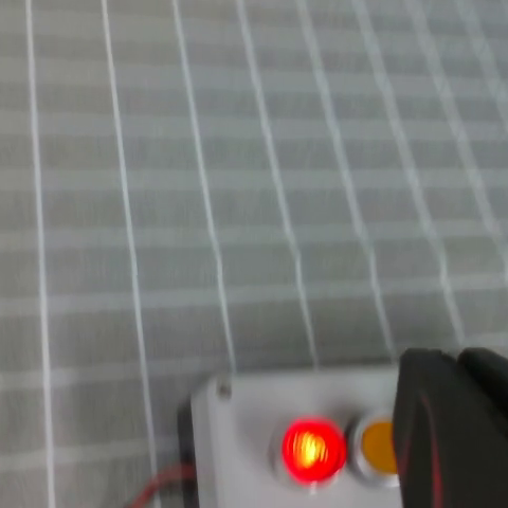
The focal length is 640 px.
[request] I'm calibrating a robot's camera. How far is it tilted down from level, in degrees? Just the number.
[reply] 58
